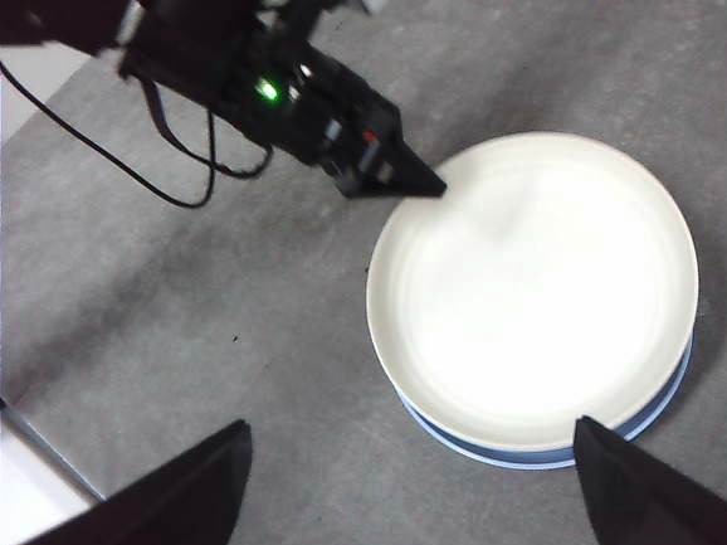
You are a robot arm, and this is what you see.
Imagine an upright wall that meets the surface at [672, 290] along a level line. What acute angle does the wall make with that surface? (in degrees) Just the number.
46
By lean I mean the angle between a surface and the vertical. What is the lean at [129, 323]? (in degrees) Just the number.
90
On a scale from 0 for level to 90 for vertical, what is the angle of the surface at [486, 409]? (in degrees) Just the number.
4
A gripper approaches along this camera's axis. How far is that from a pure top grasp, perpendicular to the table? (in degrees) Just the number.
37
